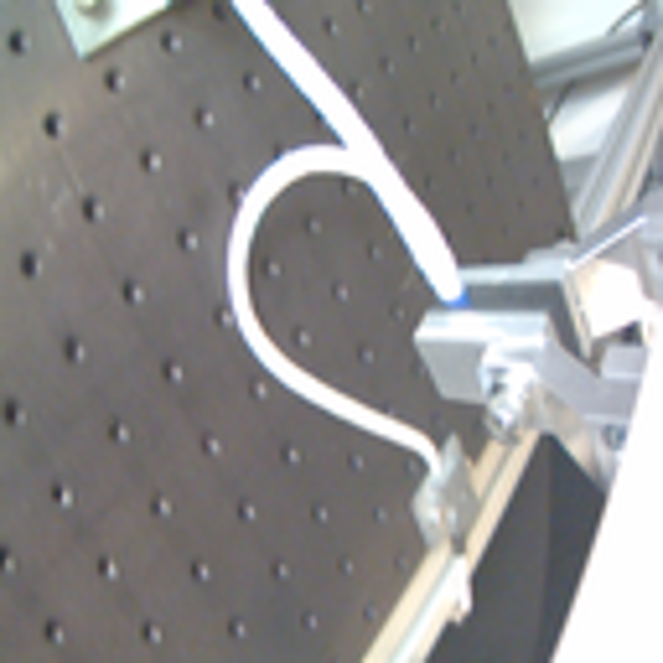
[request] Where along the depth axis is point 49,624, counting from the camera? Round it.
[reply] I'd estimate 16 cm.
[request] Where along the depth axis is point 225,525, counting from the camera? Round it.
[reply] I'd estimate 20 cm.
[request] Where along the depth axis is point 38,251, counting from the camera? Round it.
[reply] I'd estimate 16 cm.
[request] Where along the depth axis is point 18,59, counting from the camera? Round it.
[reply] I'd estimate 15 cm.
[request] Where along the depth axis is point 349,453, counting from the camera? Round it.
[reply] I'd estimate 23 cm.
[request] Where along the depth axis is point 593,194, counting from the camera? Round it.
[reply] I'd estimate 46 cm.
